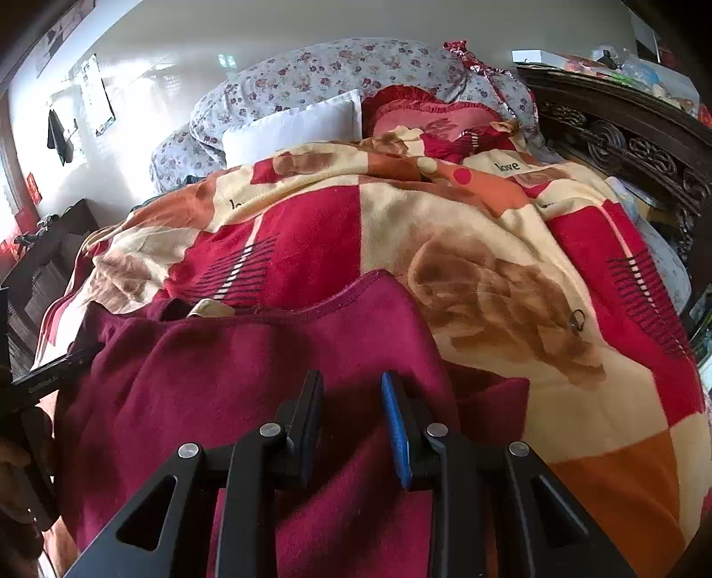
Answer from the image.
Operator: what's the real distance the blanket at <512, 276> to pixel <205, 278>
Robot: 0.324 m
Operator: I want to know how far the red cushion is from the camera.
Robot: 0.541 m
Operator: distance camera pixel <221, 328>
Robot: 0.161 m
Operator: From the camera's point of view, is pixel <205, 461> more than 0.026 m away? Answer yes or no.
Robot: Yes
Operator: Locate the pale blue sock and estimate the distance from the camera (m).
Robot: No pale blue sock in view
